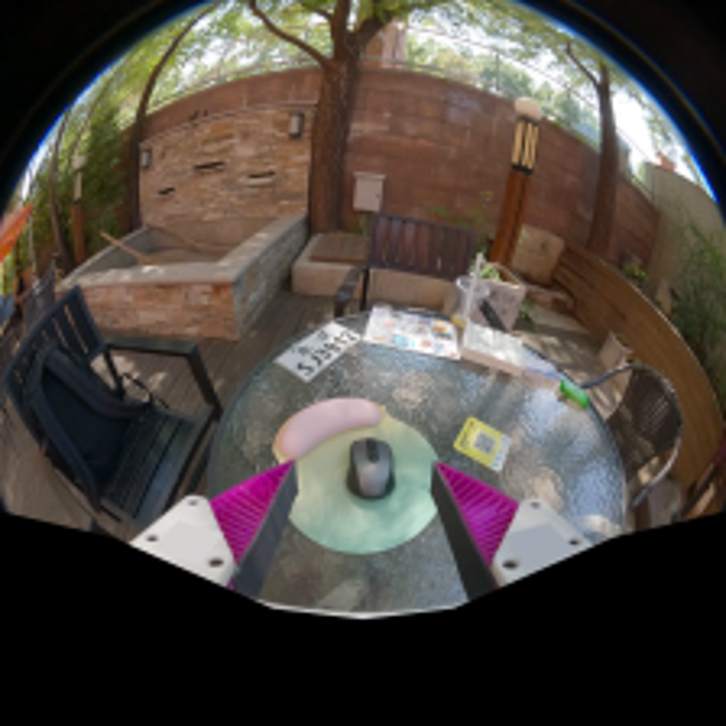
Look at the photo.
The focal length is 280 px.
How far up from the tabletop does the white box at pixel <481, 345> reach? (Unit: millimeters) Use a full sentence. In this pose, the height of the white box at pixel <481, 345> is 34 mm.
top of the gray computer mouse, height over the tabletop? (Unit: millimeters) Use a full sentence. Measured up from the tabletop, the highest point of the gray computer mouse is at 34 mm.
